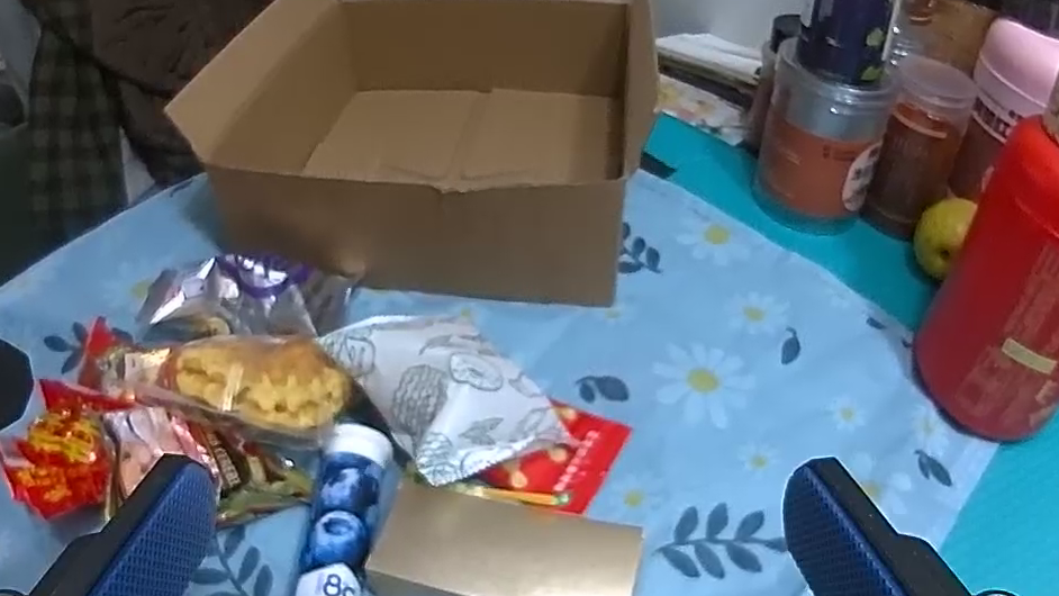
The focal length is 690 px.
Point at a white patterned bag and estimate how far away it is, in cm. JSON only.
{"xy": [454, 395], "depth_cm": 26.7}
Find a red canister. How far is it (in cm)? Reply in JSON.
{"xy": [1039, 282], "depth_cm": 24.1}
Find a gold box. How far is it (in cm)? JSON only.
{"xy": [510, 563], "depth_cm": 23.8}
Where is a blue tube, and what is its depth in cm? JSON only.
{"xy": [331, 552], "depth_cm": 24.9}
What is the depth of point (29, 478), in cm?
25.8
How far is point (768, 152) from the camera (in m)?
0.432
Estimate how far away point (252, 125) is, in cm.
41.4
